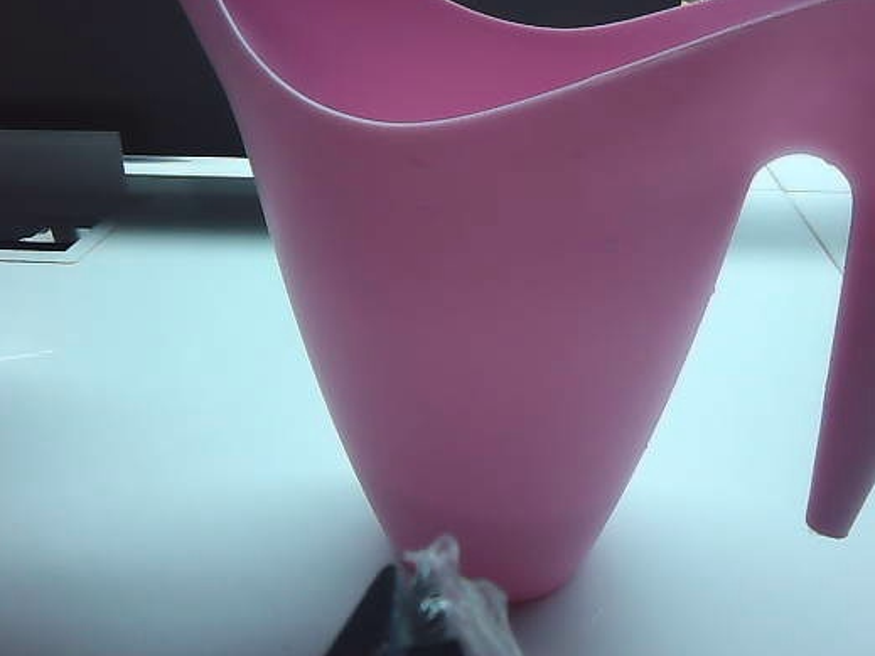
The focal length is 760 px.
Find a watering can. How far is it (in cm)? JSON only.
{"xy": [555, 299], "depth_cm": 18.0}
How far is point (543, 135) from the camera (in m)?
0.155
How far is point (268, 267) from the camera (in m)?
0.513
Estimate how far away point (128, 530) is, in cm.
30.8
